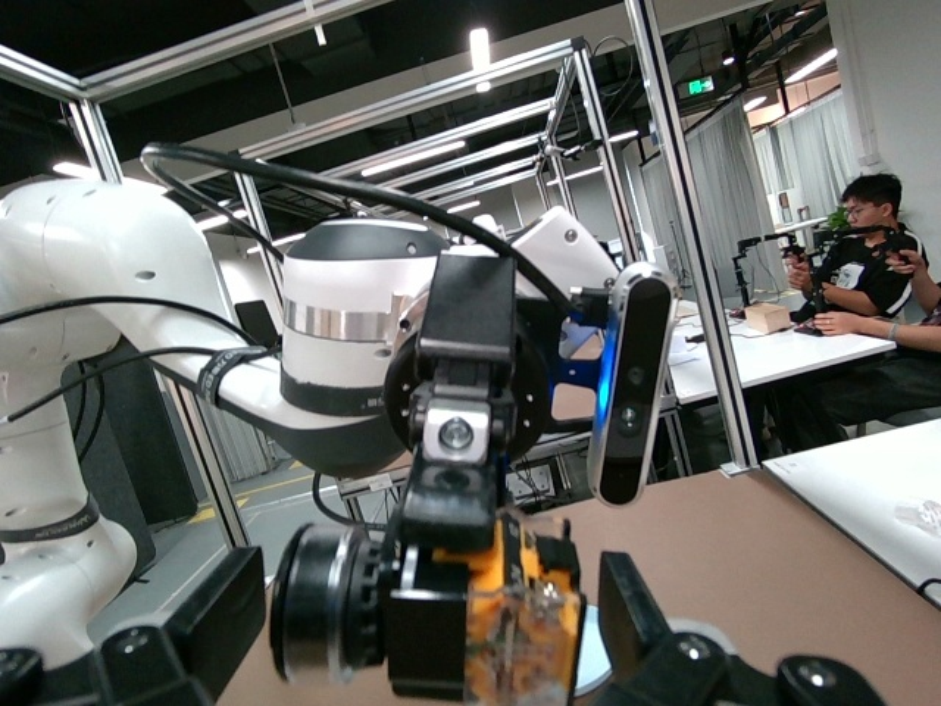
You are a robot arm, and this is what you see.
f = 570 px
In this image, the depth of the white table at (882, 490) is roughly one hundred centimetres.
